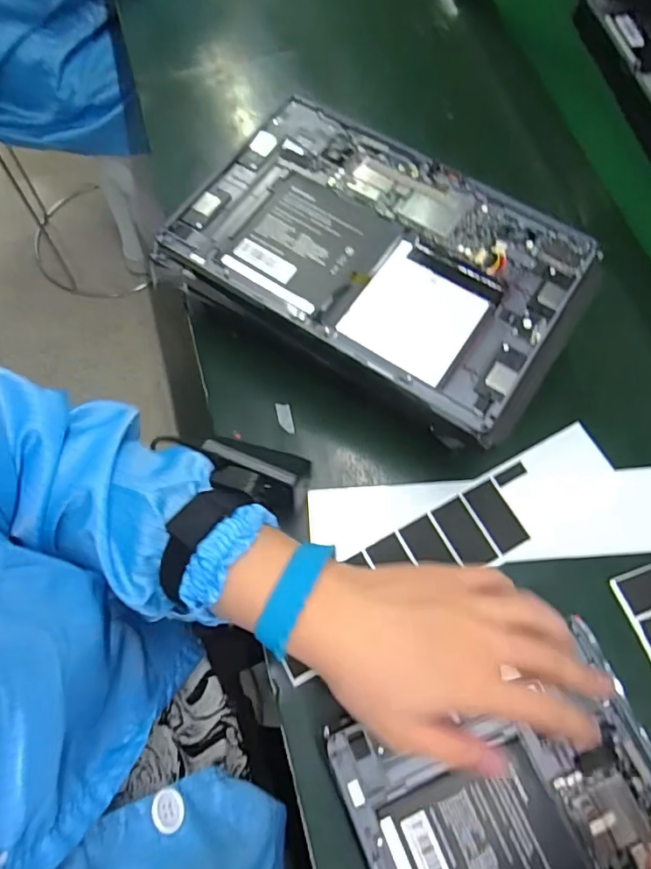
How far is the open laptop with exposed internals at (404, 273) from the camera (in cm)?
36.1
